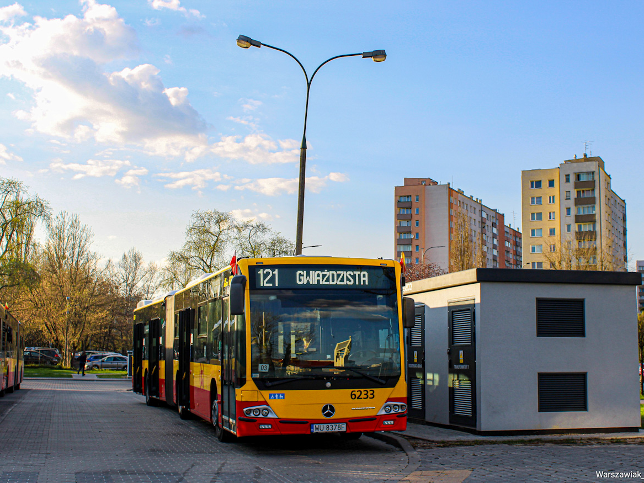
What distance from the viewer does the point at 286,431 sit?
33.6 ft

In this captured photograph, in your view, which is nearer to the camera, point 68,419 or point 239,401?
point 239,401

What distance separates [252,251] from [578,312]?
145ft

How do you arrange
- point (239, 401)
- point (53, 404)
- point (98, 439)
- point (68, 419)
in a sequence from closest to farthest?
1. point (239, 401)
2. point (98, 439)
3. point (68, 419)
4. point (53, 404)

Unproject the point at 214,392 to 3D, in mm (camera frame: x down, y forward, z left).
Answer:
(2558, 12501, 1817)

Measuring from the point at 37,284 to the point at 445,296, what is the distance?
3688 centimetres

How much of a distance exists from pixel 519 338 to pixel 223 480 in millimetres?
6275

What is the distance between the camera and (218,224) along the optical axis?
2268 inches

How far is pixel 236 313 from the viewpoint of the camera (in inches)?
399

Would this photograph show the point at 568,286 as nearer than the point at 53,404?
Yes

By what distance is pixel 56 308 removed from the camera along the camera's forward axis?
2344 inches

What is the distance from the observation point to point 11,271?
43684 mm

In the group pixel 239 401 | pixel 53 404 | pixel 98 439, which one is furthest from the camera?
pixel 53 404

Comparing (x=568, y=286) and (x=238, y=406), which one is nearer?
(x=238, y=406)

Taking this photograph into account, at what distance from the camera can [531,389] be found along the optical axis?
12.7m

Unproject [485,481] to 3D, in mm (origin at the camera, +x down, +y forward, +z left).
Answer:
(2734, 8389, -1864)

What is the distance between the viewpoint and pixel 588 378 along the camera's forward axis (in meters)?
13.0

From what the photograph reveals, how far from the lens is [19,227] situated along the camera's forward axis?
46469mm

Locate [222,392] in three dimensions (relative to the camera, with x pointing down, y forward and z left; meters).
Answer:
(2.39, 11.69, 1.58)

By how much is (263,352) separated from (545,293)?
5487 mm

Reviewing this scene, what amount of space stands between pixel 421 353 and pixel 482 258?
50.3m

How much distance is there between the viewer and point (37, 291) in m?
57.8

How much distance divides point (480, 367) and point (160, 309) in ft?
34.3
